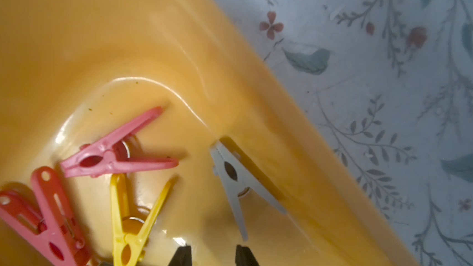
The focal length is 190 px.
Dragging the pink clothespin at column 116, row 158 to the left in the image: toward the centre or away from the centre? Away from the centre.
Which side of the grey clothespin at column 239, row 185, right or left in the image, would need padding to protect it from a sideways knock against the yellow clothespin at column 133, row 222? Left.
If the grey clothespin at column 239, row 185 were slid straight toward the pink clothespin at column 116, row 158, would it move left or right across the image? Left.
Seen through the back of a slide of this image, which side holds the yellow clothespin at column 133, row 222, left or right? Right.
